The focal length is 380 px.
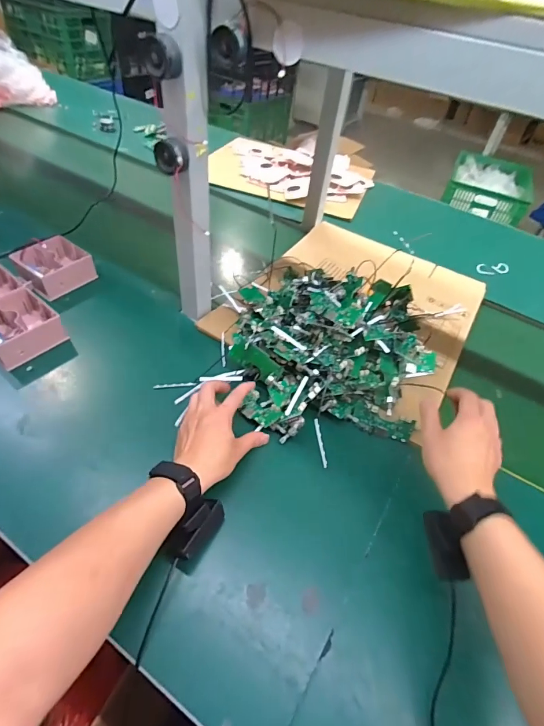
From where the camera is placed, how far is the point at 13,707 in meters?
0.254

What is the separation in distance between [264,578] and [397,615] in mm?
147

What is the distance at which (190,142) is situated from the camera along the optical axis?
1.546 ft

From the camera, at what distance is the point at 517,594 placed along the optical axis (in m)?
0.322

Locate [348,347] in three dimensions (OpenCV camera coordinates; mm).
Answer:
(118, -25, 595)

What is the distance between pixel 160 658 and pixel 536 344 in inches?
39.45

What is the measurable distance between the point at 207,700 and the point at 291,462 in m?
0.259

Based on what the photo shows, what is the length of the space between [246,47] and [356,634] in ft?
2.057

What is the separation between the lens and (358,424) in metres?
0.562

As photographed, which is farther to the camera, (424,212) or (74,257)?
(424,212)

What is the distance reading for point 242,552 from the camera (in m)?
0.443

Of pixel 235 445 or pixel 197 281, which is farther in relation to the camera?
pixel 197 281

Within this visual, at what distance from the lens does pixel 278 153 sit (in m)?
1.184

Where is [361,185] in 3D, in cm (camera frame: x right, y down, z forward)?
(25.7, -51.1, 110.2)

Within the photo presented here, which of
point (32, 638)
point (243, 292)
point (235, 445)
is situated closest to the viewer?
point (32, 638)

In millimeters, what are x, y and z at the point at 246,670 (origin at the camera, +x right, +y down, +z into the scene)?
(-25, 301, 375)

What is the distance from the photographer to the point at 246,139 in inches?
51.19

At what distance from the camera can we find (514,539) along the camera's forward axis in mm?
342

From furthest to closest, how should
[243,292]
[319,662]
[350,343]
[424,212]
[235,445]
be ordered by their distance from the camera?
[424,212] > [243,292] > [350,343] > [235,445] > [319,662]

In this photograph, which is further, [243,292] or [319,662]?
[243,292]

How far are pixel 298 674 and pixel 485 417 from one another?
0.332 m

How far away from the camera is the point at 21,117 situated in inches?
52.12

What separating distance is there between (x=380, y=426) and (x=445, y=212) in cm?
98.5
